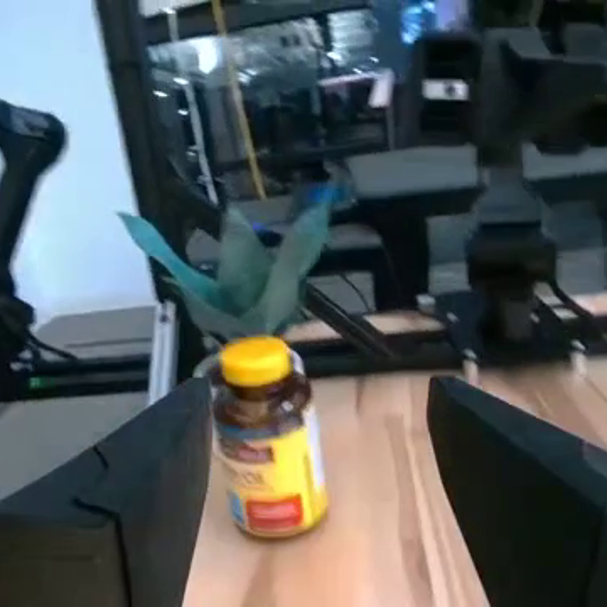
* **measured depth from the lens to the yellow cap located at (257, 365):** 35.0 centimeters
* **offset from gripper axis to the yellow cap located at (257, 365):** 2.3 centimeters to the left, then 10.3 centimeters down
